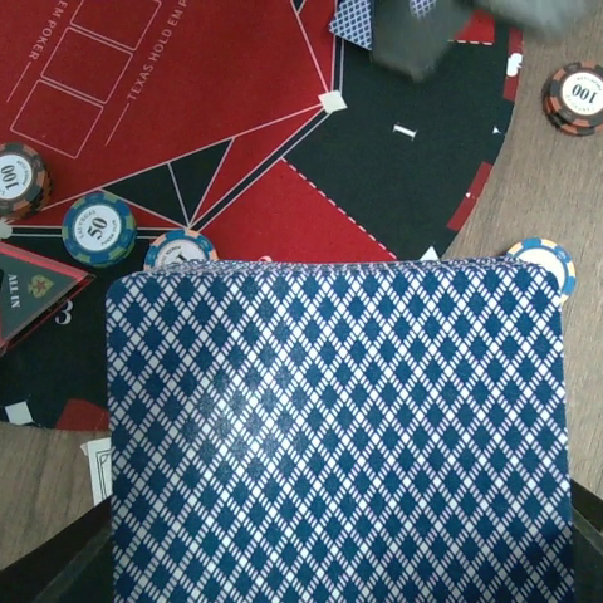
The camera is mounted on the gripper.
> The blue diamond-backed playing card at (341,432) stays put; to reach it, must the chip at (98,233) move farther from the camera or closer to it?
Closer.
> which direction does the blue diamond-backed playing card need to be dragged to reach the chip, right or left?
Left.
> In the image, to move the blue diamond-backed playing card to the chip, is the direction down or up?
Up.
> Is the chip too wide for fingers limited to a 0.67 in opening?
Yes.
